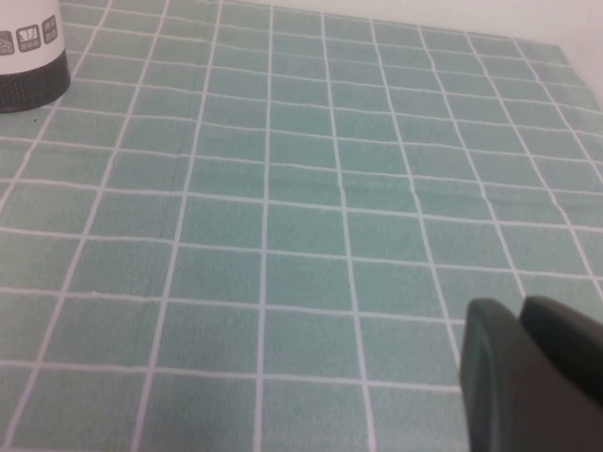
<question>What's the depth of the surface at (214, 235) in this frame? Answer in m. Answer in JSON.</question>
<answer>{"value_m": 0.347}</answer>
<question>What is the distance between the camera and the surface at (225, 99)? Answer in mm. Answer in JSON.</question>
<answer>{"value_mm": 473}</answer>
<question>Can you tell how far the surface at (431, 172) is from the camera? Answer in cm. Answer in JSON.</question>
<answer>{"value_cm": 43.8}</answer>
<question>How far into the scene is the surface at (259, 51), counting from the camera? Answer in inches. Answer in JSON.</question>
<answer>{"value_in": 21.6}</answer>
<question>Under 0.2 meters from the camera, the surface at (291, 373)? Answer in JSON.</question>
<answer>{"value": false}</answer>
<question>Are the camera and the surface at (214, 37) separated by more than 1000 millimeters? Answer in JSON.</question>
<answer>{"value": false}</answer>
